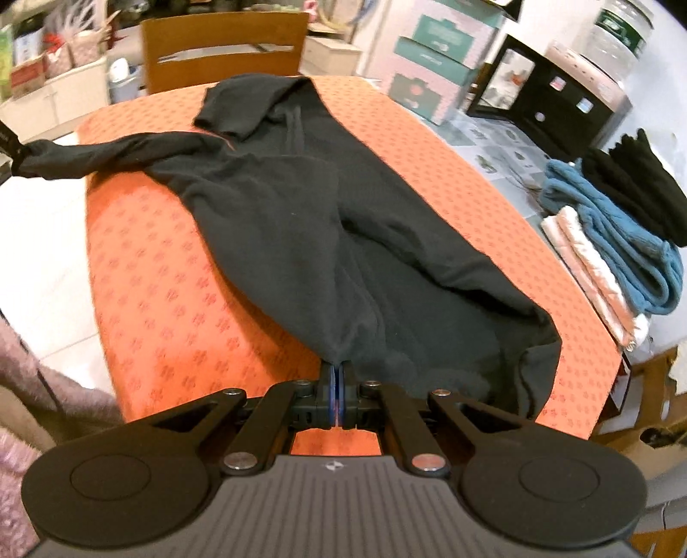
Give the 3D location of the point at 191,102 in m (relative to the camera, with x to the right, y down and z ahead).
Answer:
(-0.239, -0.316, 0.420)

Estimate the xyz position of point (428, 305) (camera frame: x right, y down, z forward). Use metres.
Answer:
(0.090, 0.011, 0.306)

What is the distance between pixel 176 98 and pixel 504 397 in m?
0.624

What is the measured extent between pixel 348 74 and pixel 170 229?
2.810 meters

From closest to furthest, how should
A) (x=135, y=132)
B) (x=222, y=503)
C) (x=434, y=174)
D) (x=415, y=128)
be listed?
(x=222, y=503) → (x=135, y=132) → (x=434, y=174) → (x=415, y=128)

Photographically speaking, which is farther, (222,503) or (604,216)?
(604,216)

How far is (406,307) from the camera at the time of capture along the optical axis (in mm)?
300

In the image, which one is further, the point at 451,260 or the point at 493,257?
the point at 493,257

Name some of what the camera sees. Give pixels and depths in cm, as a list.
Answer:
- black appliance [545, 98]: 69.0 cm
- orange patterned tablecloth [171, 300]: 25.0 cm

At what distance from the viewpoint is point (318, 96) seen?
0.440 metres

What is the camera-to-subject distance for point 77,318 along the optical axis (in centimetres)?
90.2

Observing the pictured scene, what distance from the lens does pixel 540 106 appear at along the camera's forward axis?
28.71 inches

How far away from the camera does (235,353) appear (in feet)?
0.797

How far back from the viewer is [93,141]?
0.327 m

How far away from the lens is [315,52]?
2218 millimetres

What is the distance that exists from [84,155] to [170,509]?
37.6 cm

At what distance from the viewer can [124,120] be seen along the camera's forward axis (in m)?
0.367

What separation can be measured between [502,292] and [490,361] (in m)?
0.073
